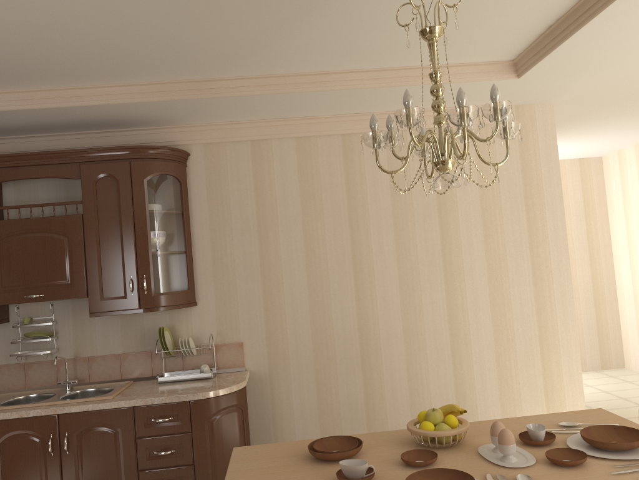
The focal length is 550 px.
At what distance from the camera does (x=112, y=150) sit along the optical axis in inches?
133

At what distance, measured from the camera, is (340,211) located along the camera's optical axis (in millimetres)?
3791

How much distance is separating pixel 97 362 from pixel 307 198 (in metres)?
1.75

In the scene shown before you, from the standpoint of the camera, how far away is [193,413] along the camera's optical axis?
307cm

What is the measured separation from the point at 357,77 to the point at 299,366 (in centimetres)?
190

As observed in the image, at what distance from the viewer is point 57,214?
366 centimetres

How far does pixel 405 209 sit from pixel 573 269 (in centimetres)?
362

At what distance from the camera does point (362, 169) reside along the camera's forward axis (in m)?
3.82

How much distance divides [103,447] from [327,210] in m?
1.97

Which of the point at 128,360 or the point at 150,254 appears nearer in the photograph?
the point at 150,254

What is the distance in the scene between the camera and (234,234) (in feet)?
12.2

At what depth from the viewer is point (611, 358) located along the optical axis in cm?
646

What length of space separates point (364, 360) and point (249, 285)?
0.93 metres

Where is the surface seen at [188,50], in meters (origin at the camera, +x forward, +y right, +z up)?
(2.75, -0.65, 0.94)

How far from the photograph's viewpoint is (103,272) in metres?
3.37

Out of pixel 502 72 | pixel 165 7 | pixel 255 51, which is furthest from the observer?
pixel 502 72

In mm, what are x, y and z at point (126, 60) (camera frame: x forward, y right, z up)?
(2816, -980, 910)

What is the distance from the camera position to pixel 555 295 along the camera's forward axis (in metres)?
3.86

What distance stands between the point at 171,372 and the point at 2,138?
6.19 ft

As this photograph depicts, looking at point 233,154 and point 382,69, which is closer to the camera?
point 382,69

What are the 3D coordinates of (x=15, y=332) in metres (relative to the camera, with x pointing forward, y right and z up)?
(3.60, -1.98, -0.60)

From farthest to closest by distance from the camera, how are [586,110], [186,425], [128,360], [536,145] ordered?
[586,110] > [536,145] > [128,360] > [186,425]

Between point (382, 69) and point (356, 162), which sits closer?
point (382, 69)
